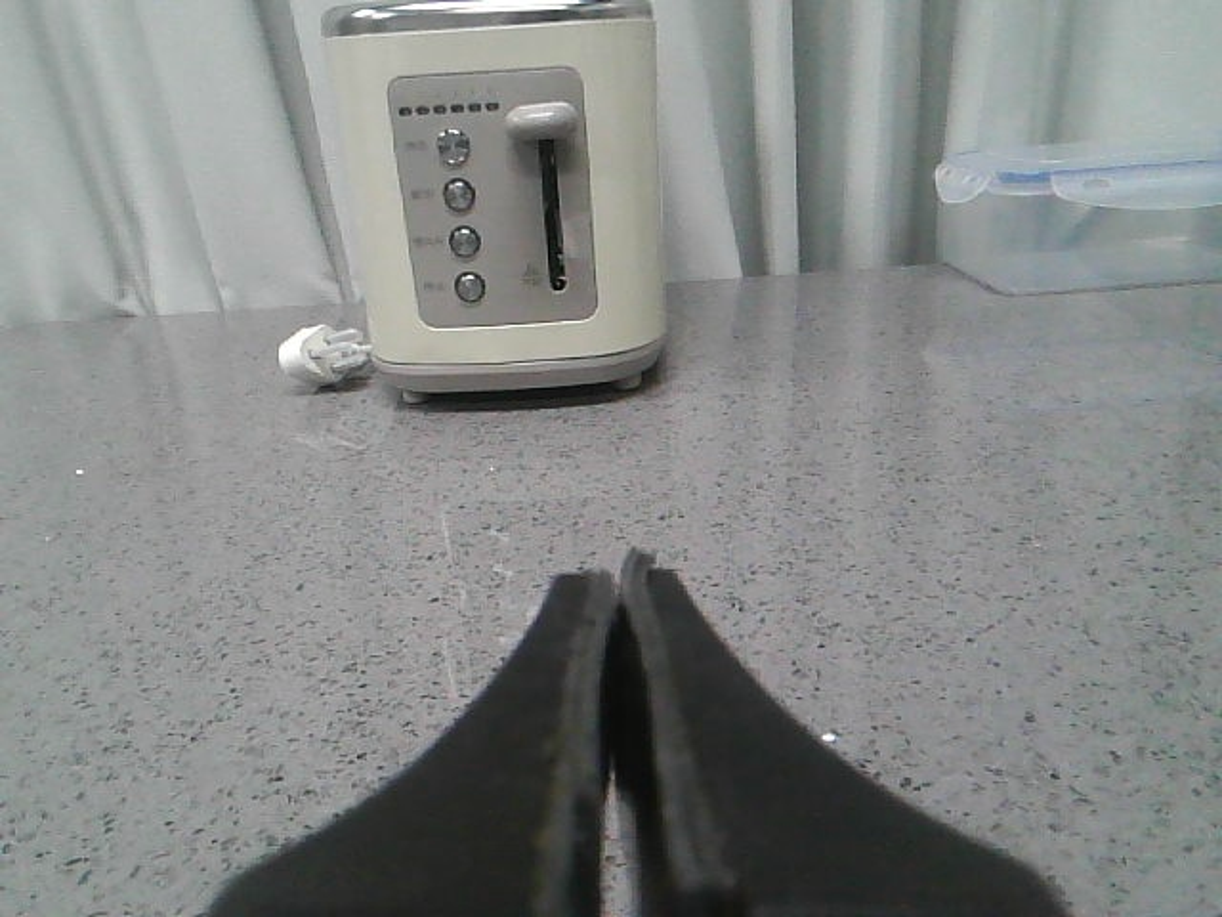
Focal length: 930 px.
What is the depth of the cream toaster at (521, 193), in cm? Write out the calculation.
Physical span: about 13.8 cm
Endpoints: (355, 204), (658, 185)
Span in the image = sqrt((658 - 355)^2 + (204 - 185)^2) = 304 px
Distance = focal length * physical span / span in the image = 930 * 13.8 / 304 = 42.2 cm
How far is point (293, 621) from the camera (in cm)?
29.4
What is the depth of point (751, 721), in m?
0.082
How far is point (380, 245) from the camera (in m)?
0.427
